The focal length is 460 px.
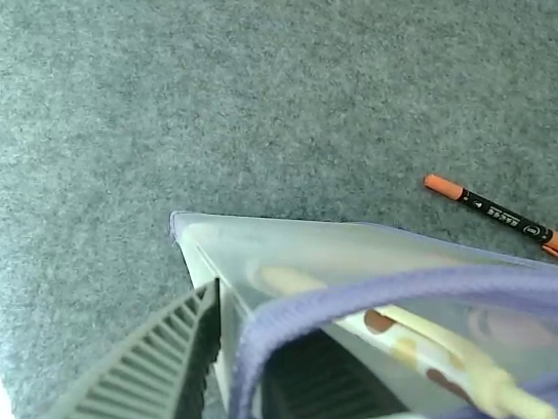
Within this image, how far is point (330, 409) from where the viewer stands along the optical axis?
84 millimetres

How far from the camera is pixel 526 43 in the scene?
0.389m

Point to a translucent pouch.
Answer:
(344, 253)

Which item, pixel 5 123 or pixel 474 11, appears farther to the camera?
pixel 474 11

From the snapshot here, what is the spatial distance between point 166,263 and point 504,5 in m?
0.341

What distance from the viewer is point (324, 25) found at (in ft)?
1.139

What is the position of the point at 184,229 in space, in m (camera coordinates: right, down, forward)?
(-0.060, 0.013, 0.290)

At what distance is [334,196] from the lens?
1.050ft

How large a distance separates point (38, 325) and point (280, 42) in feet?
0.800

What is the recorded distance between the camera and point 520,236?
34.8 cm

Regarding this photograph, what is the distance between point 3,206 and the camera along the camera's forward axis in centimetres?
26.7

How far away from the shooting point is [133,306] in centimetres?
27.4

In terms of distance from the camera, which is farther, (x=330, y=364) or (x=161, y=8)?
(x=161, y=8)

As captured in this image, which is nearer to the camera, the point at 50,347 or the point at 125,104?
the point at 50,347

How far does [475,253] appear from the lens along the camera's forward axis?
1.093 ft

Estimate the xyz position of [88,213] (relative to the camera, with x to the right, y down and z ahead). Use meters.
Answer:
(-0.116, 0.002, 0.278)

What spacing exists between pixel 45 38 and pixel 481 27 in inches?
12.82

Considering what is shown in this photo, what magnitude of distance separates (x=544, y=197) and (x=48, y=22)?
373 millimetres
